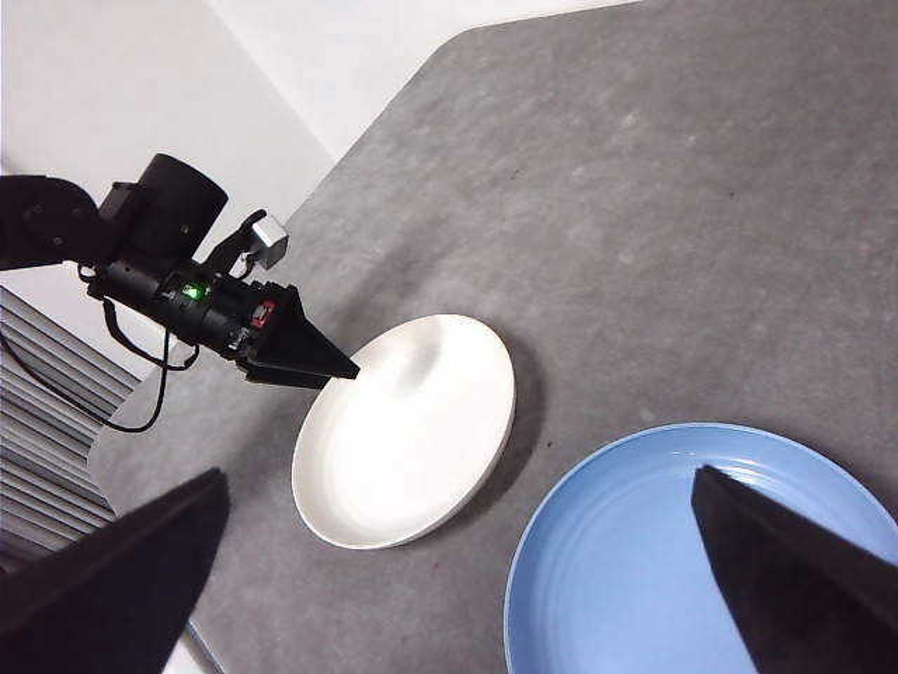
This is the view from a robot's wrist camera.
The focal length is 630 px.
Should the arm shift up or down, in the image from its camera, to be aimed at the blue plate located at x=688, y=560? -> Down
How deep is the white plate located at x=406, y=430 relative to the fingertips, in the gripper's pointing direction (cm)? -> ~33.2 cm
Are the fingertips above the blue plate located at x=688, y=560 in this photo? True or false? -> True
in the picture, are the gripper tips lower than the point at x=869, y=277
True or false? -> True
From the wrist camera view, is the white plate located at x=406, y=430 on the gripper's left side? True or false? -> True
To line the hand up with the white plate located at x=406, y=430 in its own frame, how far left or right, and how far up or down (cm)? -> Left 4.3 cm, down 17.7 cm
